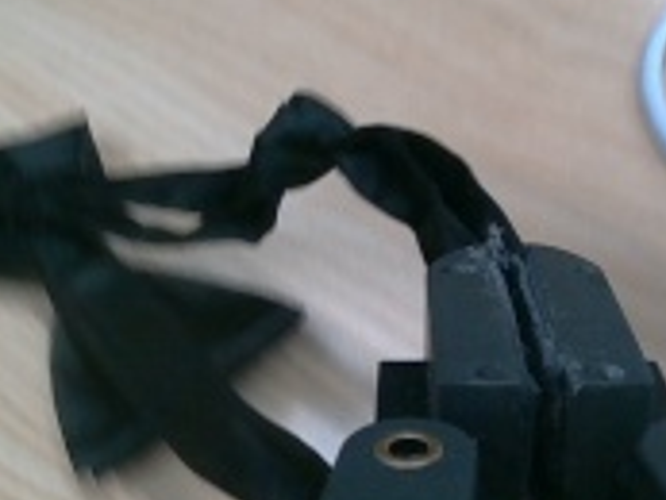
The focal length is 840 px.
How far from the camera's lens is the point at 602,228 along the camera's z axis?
0.576 feet

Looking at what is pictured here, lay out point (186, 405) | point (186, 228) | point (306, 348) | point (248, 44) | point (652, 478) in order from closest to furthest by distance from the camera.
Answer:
point (652, 478) → point (186, 405) → point (306, 348) → point (186, 228) → point (248, 44)

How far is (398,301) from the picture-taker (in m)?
0.170

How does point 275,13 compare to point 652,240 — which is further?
point 275,13

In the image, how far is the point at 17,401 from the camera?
16.9 cm

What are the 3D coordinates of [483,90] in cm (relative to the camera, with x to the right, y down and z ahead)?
(3.9, -4.1, 21.3)

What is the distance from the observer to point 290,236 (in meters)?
0.188

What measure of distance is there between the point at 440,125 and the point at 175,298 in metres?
0.079

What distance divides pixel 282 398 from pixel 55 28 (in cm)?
15.5

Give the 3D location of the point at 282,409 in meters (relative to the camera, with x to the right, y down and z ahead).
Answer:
(-0.009, 0.030, 0.157)

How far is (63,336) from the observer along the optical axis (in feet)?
0.551

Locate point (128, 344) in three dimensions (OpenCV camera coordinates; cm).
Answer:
(-3.5, 1.7, 15.2)

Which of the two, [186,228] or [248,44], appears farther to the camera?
[248,44]

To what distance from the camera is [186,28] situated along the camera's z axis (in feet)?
0.824

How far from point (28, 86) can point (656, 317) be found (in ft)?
0.583

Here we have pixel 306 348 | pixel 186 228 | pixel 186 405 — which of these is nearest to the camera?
pixel 186 405

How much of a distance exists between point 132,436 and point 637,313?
0.319 feet

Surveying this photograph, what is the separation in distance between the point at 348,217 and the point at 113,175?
0.174ft

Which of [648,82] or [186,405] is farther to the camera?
[648,82]

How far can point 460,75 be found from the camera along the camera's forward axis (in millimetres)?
219

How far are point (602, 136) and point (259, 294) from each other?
3.53 inches

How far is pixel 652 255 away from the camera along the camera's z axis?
0.550ft

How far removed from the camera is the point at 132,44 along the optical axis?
25.0 cm
